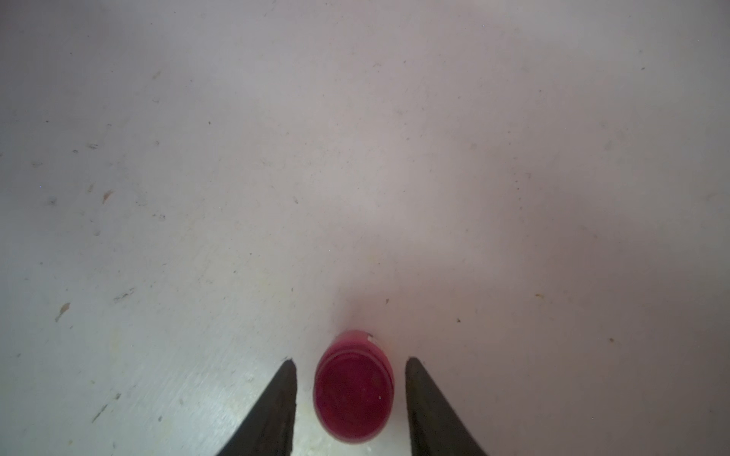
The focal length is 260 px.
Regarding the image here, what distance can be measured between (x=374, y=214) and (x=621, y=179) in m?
0.134

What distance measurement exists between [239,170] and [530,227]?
0.537 ft

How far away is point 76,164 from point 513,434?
279mm

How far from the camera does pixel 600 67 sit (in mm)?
151

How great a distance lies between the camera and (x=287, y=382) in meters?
0.083

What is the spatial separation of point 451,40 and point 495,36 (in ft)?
0.091

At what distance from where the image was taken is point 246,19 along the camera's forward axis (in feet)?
0.567

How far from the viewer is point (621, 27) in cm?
15.6

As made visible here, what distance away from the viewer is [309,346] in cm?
12.9

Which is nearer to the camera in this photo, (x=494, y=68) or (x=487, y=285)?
(x=487, y=285)

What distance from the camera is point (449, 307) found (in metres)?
0.129

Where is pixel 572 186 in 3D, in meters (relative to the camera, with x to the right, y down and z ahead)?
(0.119, -0.021, 0.137)

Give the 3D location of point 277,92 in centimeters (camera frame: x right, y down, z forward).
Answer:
(-4.7, -7.8, 15.9)

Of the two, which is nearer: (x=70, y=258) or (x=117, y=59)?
(x=70, y=258)

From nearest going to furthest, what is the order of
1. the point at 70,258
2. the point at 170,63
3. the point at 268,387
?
the point at 268,387 → the point at 70,258 → the point at 170,63

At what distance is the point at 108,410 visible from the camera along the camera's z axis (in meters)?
0.129

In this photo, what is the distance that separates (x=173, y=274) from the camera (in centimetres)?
14.0

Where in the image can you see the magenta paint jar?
[354, 394]
